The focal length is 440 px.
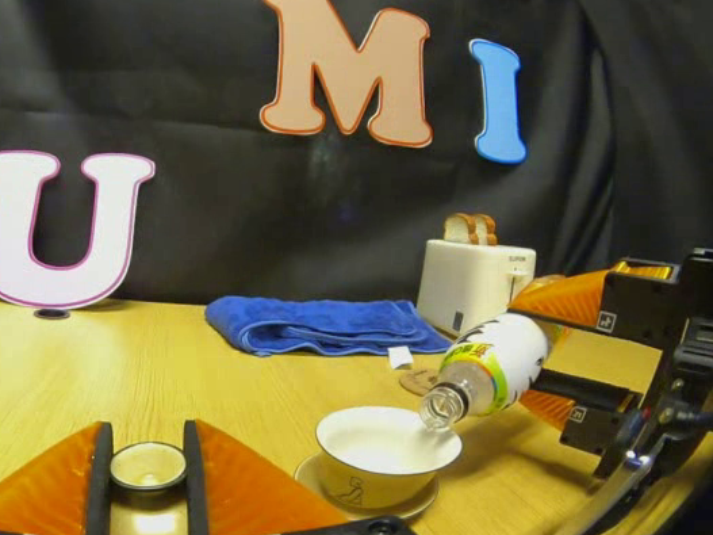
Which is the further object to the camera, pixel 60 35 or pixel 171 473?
pixel 60 35

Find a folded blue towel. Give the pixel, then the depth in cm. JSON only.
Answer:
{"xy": [322, 325], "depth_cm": 56.8}

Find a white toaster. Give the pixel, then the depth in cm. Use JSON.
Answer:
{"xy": [475, 282], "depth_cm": 65.0}

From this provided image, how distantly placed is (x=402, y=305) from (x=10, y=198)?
681 millimetres

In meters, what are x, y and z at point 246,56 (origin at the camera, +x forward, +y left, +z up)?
(0.641, 0.153, 0.403)

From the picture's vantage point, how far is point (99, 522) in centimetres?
7.3

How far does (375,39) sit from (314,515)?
2.734 feet

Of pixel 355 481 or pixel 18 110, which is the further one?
pixel 18 110

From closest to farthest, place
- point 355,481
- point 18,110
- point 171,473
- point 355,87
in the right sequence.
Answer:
point 171,473 → point 355,481 → point 18,110 → point 355,87

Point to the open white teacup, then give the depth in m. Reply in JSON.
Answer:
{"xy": [380, 443], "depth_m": 0.231}

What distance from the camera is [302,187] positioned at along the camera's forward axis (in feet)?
2.365

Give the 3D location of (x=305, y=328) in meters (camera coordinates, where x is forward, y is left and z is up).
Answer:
(0.543, 0.062, -0.086)

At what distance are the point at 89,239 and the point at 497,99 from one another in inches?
34.55

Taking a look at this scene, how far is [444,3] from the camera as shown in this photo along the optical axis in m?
0.806

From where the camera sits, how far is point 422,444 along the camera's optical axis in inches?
9.03

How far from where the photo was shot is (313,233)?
0.745 m

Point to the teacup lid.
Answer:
(149,467)

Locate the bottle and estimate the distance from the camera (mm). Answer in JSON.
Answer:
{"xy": [494, 370], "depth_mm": 240}

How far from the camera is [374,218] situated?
79.2 cm

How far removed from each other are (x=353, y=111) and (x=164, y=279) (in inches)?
18.33

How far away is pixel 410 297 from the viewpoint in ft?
2.790

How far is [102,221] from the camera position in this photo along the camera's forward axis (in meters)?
0.577
